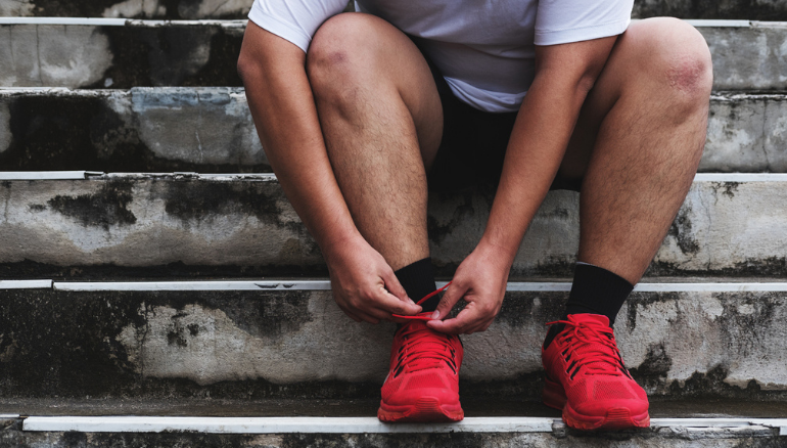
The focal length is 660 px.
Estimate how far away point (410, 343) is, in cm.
91.3
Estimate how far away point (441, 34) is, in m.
1.042
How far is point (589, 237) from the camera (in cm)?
96.9
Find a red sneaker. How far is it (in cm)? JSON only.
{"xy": [592, 377], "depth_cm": 86.9}
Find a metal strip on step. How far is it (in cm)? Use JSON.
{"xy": [272, 424], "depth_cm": 87.0}
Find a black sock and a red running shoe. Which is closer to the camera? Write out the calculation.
Black sock: at (593, 296), depth: about 95.1 cm
Red running shoe: at (422, 375), depth: about 86.1 cm
Compare the depths: 86.1 < 95.1
Answer: red running shoe
